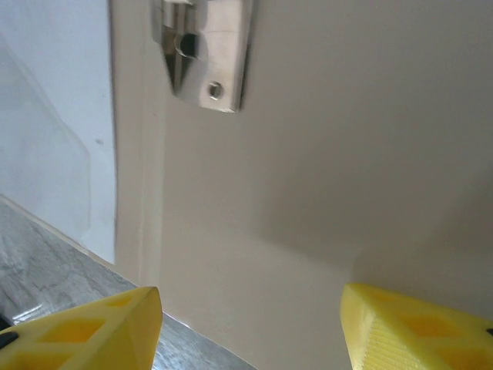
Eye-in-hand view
The side of the image the folder near (55,116) must move toward to reach the clip near (203,55) is the right.
toward the folder near (55,116), the camera-relative depth direction for the clip near (203,55): farther
